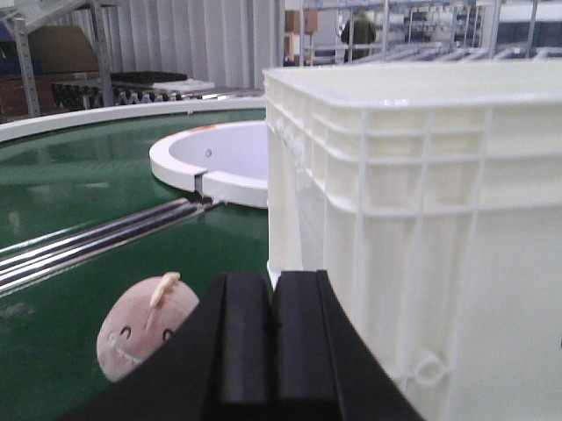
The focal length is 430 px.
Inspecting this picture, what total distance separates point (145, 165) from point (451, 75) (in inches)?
27.18

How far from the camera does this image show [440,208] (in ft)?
0.732

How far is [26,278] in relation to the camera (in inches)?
19.50

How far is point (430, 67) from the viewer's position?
18.16 inches

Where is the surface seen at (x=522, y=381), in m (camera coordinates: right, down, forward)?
(0.152, 0.116, 0.265)

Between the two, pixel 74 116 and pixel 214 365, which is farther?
pixel 74 116

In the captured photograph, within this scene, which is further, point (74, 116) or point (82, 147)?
point (74, 116)

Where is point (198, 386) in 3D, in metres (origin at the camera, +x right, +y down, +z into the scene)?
(-0.012, 0.032, 0.071)

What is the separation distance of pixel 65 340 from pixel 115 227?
0.854 feet

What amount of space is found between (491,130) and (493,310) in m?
0.104

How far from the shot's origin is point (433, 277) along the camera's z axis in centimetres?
23.7

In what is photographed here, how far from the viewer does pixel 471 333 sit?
249 millimetres

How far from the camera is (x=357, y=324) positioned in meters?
0.243

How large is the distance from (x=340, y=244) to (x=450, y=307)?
0.071 metres

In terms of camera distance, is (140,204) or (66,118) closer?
(140,204)

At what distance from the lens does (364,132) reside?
0.210 metres

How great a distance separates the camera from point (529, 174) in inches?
8.86
